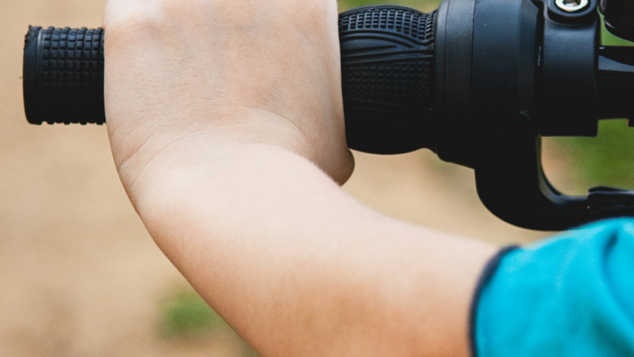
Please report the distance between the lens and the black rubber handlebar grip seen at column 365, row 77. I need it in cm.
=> 46.0 cm
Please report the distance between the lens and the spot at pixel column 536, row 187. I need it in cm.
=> 46.3 cm
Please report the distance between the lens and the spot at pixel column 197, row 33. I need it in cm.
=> 45.1 cm
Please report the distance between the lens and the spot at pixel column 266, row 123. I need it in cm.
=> 44.0 cm
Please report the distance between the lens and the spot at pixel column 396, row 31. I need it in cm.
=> 45.9 cm
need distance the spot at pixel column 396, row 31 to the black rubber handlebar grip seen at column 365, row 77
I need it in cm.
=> 1.6 cm
